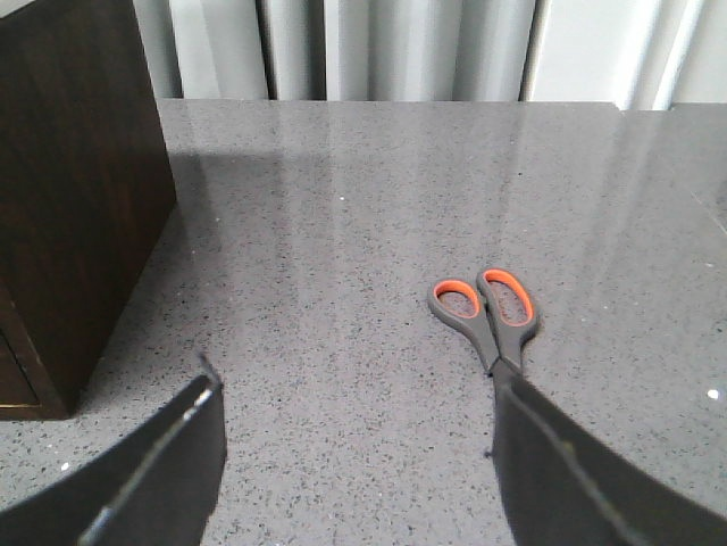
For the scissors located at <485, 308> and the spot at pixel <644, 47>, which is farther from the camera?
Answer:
The spot at pixel <644, 47>.
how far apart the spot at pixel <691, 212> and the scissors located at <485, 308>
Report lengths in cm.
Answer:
25.7 cm.
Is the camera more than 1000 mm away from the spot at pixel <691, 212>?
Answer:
No.
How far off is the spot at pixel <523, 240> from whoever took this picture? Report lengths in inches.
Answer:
19.2 in.
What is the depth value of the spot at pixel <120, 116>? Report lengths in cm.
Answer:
40.1 cm.
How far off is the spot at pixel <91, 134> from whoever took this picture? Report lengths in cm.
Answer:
35.7 cm.
